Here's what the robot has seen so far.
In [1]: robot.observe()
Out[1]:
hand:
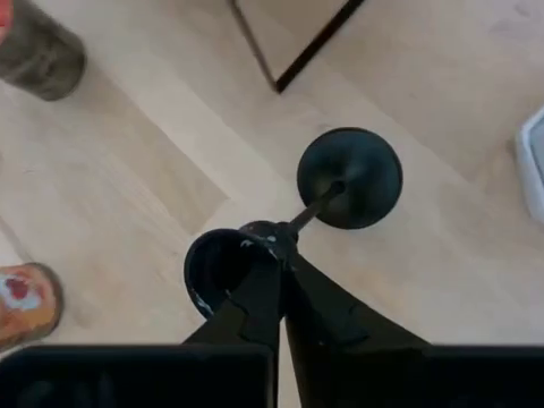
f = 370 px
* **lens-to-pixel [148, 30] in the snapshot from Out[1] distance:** 34.8 cm.
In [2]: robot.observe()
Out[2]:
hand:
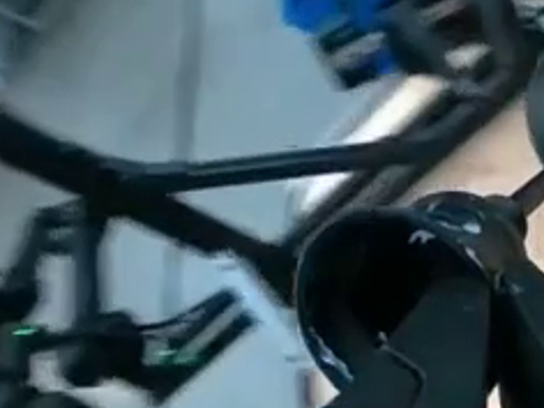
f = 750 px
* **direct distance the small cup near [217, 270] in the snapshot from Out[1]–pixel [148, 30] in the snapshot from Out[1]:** 31.8 cm.
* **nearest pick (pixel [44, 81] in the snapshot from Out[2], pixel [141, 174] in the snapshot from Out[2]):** Pixel [141, 174] in the snapshot from Out[2].
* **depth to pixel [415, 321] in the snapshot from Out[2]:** 8.1 cm.
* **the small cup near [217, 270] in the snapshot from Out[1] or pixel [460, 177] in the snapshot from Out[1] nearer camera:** The small cup near [217, 270] in the snapshot from Out[1].
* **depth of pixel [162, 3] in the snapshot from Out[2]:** 476.9 cm.
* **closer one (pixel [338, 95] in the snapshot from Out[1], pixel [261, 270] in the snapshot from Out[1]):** Pixel [261, 270] in the snapshot from Out[1].
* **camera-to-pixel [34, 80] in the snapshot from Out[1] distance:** 31.8 cm.
